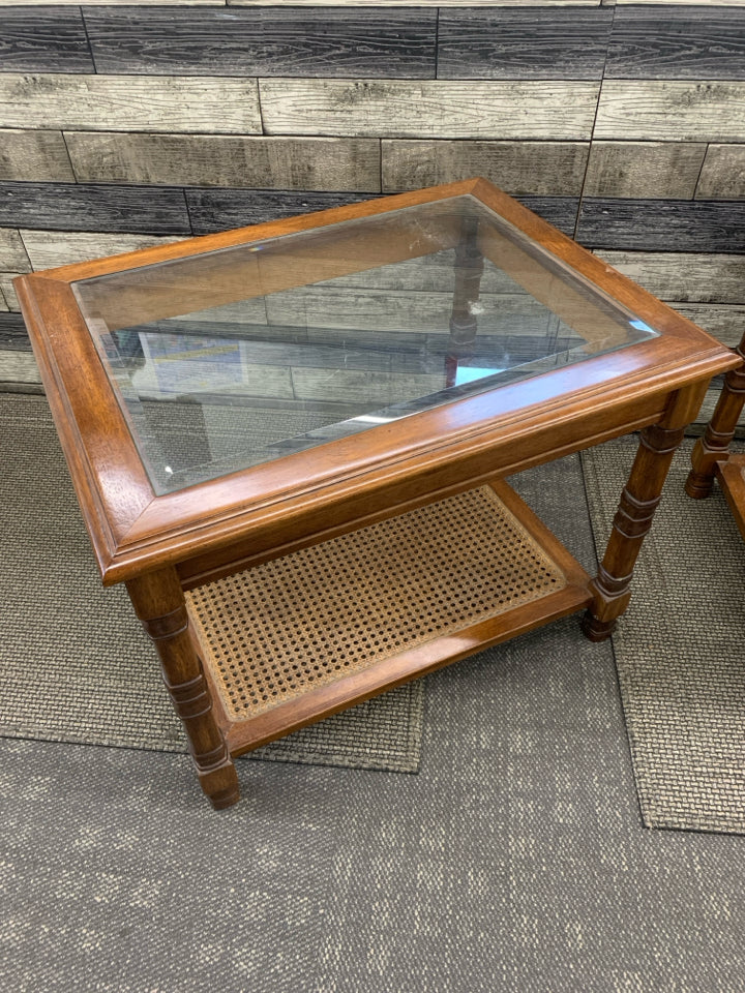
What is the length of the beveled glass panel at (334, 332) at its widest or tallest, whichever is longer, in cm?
55 centimeters.
